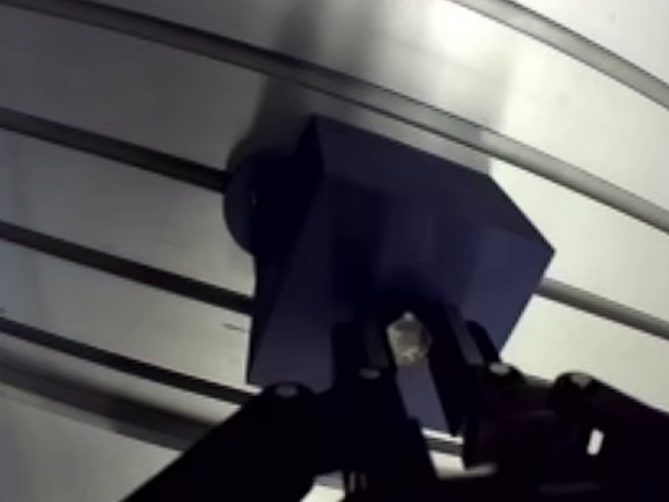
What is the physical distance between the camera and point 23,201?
235 mm

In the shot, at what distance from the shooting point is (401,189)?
17.4cm

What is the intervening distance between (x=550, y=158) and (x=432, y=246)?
0.104 metres

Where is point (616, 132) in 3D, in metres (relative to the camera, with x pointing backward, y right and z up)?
(-0.236, 0.116, 0.049)

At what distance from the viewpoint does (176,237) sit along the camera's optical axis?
247mm

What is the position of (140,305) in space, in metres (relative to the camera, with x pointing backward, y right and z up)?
(-0.260, -0.083, -0.023)

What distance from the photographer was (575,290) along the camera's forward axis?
276 mm

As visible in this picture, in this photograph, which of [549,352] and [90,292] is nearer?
[90,292]

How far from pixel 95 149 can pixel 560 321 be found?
0.217m

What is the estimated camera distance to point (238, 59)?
8.76 inches

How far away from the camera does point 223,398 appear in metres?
0.288

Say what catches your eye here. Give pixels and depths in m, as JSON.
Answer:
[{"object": "blue block", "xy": [399, 258], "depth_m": 0.174}]

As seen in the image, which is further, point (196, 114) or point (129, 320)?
point (129, 320)

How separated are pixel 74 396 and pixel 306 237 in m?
0.177

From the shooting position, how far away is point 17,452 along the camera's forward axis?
11.03 inches

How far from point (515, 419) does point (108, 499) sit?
0.854 ft

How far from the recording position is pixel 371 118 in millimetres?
229
